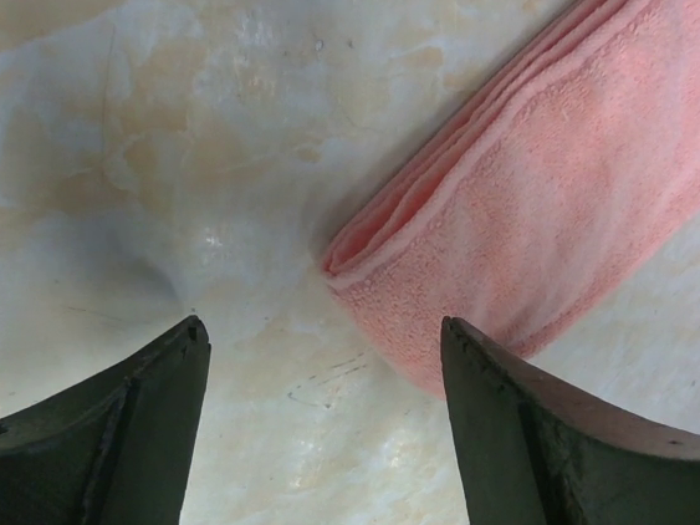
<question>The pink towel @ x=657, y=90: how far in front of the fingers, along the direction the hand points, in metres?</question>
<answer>Ignoring sideways offset, the pink towel @ x=657, y=90 is ahead of the fingertips along the approach axis by 0.093 m.</answer>
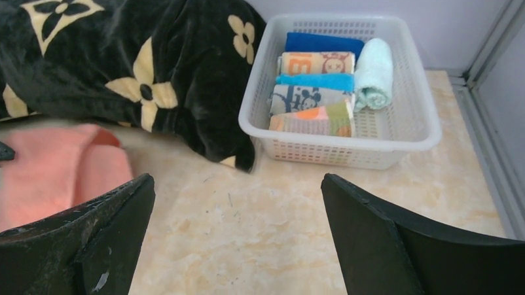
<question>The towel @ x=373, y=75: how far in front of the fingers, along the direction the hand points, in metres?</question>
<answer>Ignoring sideways offset, the towel @ x=373, y=75 is ahead of the fingertips along the approach axis by 0.313 m.</answer>
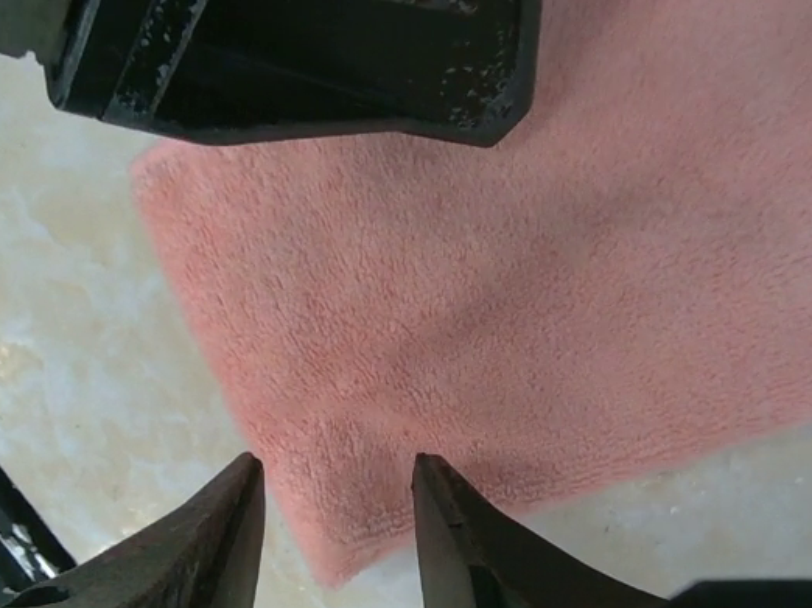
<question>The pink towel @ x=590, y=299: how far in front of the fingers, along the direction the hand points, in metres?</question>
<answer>Ignoring sideways offset, the pink towel @ x=590, y=299 is ahead of the fingertips along the approach axis by 0.033 m.</answer>
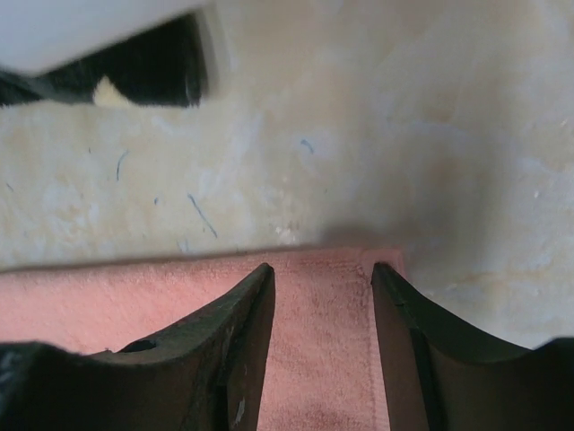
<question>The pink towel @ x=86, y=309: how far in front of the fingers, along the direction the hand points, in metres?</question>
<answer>Ignoring sideways offset, the pink towel @ x=86, y=309 is ahead of the fingertips along the approach axis by 0.031 m.</answer>
